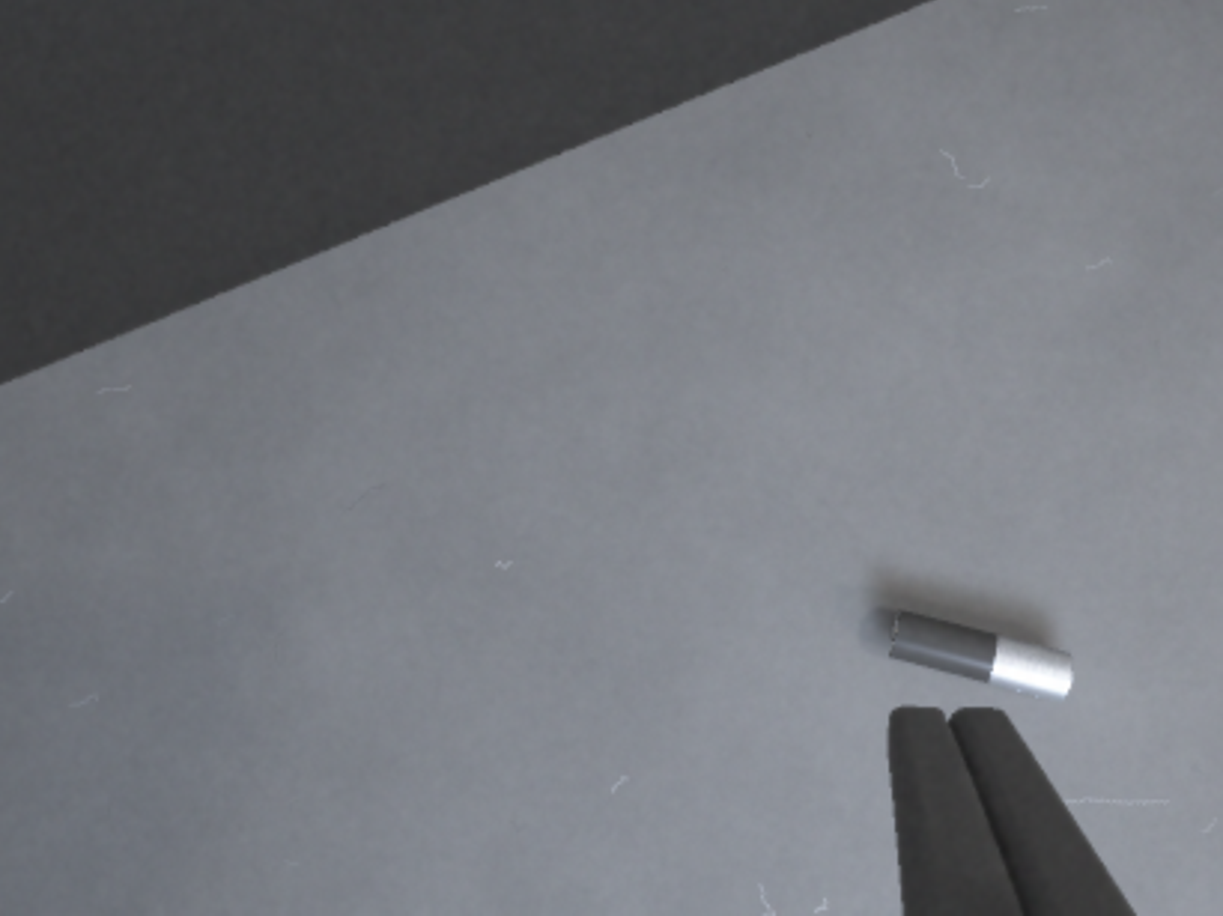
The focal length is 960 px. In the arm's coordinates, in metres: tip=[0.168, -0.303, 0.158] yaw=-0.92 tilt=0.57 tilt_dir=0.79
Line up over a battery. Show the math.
Battery: at (982, 654)
Spot straight below the gripper: (876, 706)
Gap right in the picture: about 0.030 m
Gap up in the picture: about 0.015 m
Picture right, in the arm's axes = (cos(yaw), sin(yaw)) = (cos(-0.92), sin(-0.92)) = (0.606, -0.796)
Picture up, in the arm's axes = (-sin(yaw), cos(yaw)) = (0.796, 0.606)
Move = gap right * picture right + gap up * picture up = 0.030 * (0.606, -0.796) + 0.015 * (0.796, 0.606) = (0.030, -0.015) m
Target = tip + move = (0.168, -0.303) + (0.030, -0.015) = (0.198, -0.318) m
Distance to move = sqrt(0.030^2 + (-0.015)^2) = 0.034 m
Lined up before moving (within 0.02 m)? 0.034 >= 0.02, so no
